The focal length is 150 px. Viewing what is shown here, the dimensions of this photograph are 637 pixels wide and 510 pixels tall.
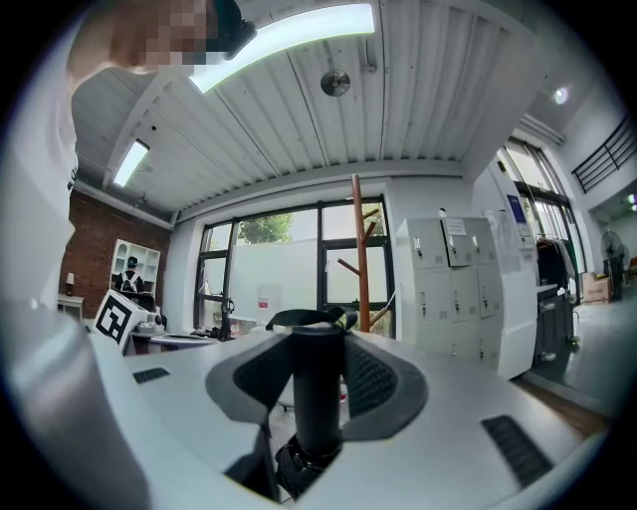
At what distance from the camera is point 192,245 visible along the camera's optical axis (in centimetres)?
253.3

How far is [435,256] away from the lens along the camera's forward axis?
1074 mm

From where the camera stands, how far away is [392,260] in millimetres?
1798

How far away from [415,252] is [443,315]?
564 millimetres

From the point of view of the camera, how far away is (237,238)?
2.588 metres

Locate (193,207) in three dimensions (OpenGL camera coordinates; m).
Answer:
(-2.732, 1.007, -2.578)

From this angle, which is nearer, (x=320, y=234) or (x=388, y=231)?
(x=388, y=231)

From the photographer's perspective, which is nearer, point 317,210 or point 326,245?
point 326,245

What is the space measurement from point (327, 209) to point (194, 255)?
283.5 centimetres

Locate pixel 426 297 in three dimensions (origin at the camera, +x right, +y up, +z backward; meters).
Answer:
(0.833, -0.338, -1.027)

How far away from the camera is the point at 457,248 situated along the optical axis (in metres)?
1.021

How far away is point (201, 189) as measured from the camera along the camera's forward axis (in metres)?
2.172

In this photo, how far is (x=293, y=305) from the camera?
202.3 centimetres

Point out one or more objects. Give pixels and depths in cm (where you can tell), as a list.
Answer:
- rack (362, 261): 49.8 cm
- umbrella handle (318, 388)

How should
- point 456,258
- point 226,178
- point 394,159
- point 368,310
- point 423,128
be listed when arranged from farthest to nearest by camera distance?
1. point 226,178
2. point 394,159
3. point 423,128
4. point 456,258
5. point 368,310

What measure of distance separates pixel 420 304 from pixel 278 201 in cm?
224.0

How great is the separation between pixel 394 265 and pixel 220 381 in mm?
1928

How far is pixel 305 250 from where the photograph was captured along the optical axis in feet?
7.070
